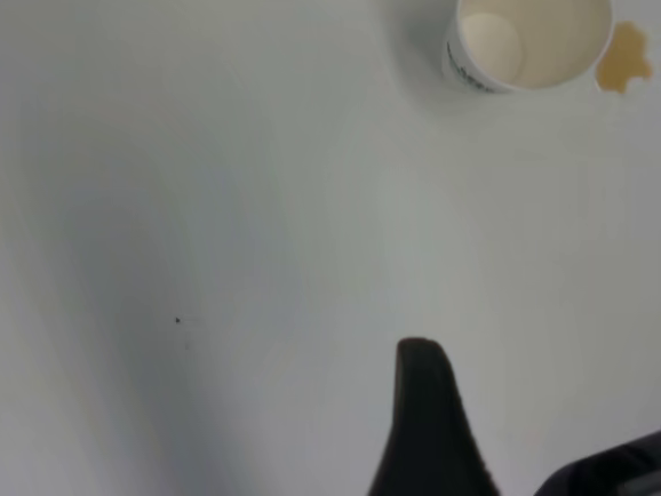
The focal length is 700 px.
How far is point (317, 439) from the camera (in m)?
0.527
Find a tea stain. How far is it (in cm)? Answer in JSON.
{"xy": [623, 62], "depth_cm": 52.2}
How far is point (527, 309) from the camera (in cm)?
52.8
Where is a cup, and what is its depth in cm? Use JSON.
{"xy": [530, 28], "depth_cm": 50.8}
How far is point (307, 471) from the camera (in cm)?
52.8
